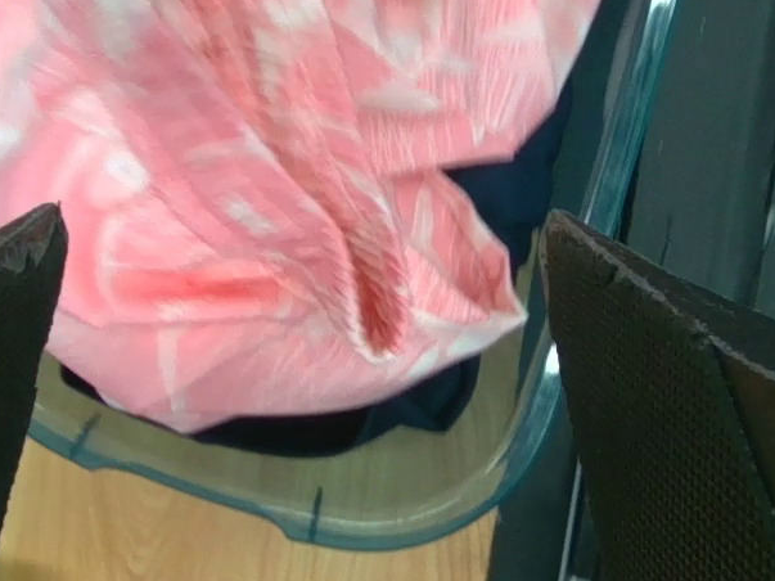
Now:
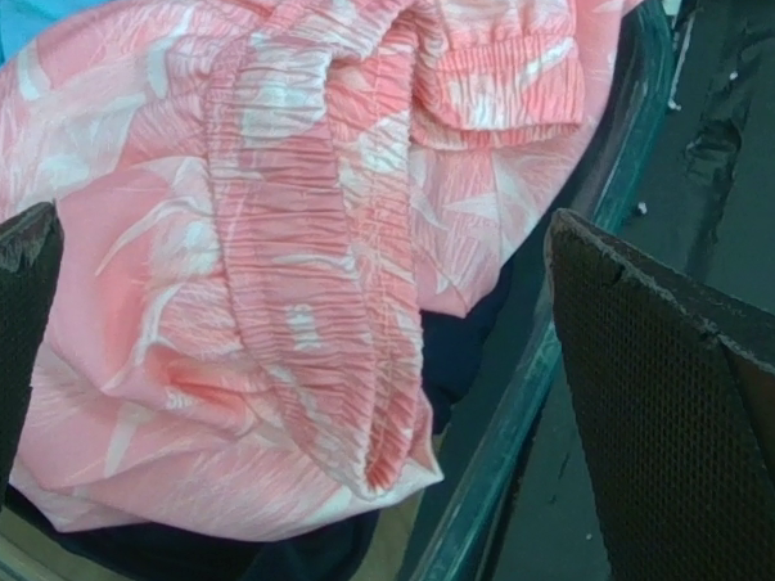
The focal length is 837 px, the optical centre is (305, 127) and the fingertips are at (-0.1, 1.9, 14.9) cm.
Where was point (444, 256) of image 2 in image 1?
[476, 101]
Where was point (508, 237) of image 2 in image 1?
[560, 49]
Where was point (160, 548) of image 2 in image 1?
[286, 425]
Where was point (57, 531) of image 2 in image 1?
[184, 434]
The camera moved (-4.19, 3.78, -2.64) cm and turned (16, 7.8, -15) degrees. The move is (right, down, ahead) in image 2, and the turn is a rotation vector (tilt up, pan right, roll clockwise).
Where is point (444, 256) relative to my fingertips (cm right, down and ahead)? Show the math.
Same point in image 1: (476, 101)
Lens distortion: small
Without the rotation = (476, 101) rotated by (-16, -7.8, 15) degrees = (334, 367)
Parallax in y = 367 - 256 = 111 px
Pixels from centre = 367 - 127 = 240 px
Depth = (focal length * move down - pixels from centre * move ahead) / parallax = (837 * 3.78 - 240 * (-2.64)) / 111 = (3163.86 - (-633.6)) / 111 = 3797.46 / 111 = 34.2 cm
Right of the camera = (x - centre x) * depth / focal length = (444 - 305) * 34.2 / 837 = 5.7 cm
Down from the camera = (y - centre y) * depth / focal length = (256 - 127) * 34.2 / 837 = 5.3 cm
Offset = (right, down, depth) - fingertips = (5.7, 5.3, 34.2) - (-0.1, 1.9, 14.9) = (5.8, 3.4, 19.3) cm
Between the fingers? no
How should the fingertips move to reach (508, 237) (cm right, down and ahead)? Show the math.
Same point in image 1: (560, 49)
Lens distortion: small
Without the rotation = (560, 49) rotated by (-16, -7.8, 15) degrees = (425, 335)
Parallax in y = 335 - 237 = 98 px
Pixels from centre = 335 - 127 = 208 px
Depth = (focal length * move down - pixels from centre * move ahead) / parallax = (837 * 3.78 - 208 * (-2.64)) / 98 = (3163.86 - (-549.12)) / 98 = 3712.98 / 98 = 37.9 cm
Right of the camera = (x - centre x) * depth / focal length = (508 - 305) * 37.9 / 837 = 9.2 cm
Down from the camera = (y - centre y) * depth / focal length = (237 - 127) * 37.9 / 837 = 5.0 cm
Offset = (right, down, depth) - fingertips = (9.2, 5.0, 37.9) - (-0.1, 1.9, 14.9) = (9.3, 3.1, 23.0) cm
Between the fingers? no
